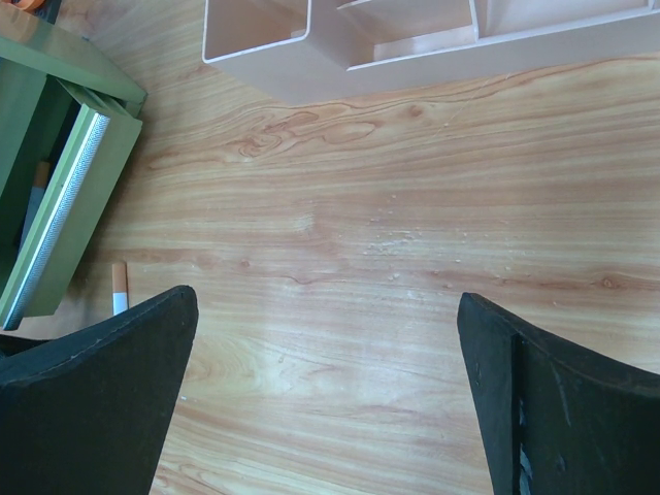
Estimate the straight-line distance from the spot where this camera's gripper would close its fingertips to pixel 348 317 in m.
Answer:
0.174

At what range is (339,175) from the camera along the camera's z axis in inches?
12.97

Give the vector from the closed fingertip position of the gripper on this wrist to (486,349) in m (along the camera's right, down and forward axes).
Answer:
(0.043, 0.010, -0.033)

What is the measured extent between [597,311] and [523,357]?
17.9 cm

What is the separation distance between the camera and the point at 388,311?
11.93 inches

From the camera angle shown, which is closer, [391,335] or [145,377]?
[145,377]

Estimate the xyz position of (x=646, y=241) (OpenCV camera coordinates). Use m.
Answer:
(0.167, -0.003, 0.226)

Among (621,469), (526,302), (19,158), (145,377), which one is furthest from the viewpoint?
(19,158)

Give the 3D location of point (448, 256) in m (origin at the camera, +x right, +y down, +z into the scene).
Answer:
(0.076, 0.006, 0.283)

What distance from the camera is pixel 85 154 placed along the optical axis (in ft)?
1.270

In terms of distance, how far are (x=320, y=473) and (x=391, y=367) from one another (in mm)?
101

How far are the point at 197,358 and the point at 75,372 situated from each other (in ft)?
1.084

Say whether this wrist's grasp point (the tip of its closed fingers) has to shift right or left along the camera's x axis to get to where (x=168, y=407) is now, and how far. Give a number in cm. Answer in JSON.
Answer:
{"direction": "left", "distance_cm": 4.4}

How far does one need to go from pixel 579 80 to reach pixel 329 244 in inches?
7.51

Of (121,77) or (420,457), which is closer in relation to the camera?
(420,457)

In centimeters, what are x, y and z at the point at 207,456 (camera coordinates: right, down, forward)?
(-10.6, 18.1, 38.5)

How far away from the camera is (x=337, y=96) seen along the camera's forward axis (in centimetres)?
32.8

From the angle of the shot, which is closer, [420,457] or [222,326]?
[420,457]

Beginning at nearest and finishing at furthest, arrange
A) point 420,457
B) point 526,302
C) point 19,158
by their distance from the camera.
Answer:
point 526,302 < point 420,457 < point 19,158

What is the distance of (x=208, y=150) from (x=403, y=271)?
21.9 centimetres

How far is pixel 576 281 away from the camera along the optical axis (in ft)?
0.797

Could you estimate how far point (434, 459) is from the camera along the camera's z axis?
0.281 m

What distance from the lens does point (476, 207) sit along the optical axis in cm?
27.5

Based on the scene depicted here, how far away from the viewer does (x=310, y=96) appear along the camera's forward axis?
33.1 centimetres

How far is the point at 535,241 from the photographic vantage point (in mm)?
255

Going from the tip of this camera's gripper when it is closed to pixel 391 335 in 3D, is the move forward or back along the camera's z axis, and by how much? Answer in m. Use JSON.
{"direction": "forward", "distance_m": 0.151}

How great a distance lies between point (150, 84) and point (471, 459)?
446mm
